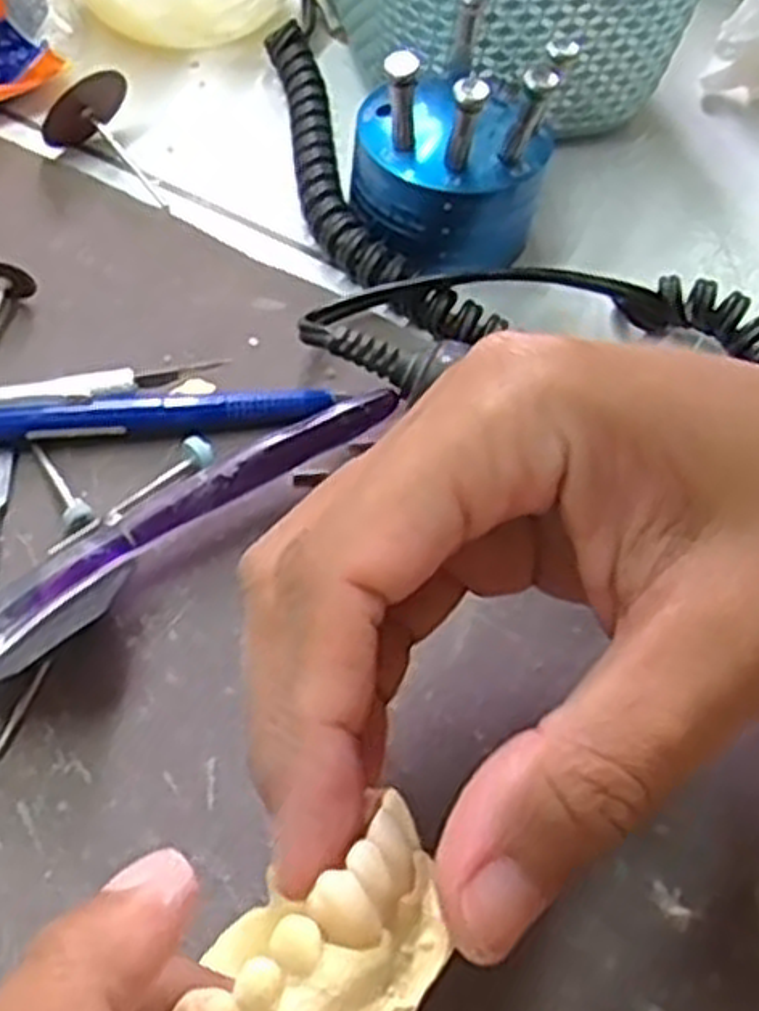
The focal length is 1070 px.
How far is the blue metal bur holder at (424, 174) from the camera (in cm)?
31.7
